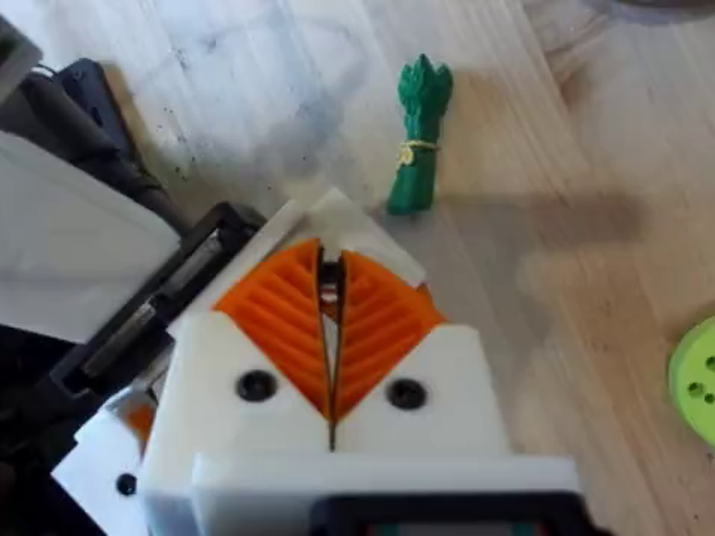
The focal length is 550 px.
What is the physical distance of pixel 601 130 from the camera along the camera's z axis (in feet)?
1.184

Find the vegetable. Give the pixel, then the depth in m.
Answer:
(419, 134), 0.357 m

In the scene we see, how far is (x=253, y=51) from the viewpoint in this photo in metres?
0.387

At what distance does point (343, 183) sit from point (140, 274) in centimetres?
20.7

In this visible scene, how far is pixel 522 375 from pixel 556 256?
84 mm

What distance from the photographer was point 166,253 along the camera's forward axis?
0.676 ft

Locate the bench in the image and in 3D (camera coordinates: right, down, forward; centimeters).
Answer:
[550, 283], at (12.8, 1.0, 37.4)

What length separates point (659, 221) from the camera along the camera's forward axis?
0.361 metres

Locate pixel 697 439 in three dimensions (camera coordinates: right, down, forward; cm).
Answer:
(21.9, 11.1, 37.0)

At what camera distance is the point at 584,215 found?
14.45 inches

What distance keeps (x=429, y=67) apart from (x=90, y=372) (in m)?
0.270

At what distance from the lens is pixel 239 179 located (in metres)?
0.398

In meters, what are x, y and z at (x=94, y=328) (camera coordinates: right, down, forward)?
(-0.102, 0.023, 0.204)

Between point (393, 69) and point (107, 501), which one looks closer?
point (107, 501)

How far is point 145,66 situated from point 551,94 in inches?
11.47

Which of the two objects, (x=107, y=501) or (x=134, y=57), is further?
(x=134, y=57)

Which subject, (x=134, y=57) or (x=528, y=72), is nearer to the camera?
(x=528, y=72)

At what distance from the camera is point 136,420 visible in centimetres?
23.0

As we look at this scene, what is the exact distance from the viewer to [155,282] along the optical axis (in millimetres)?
206
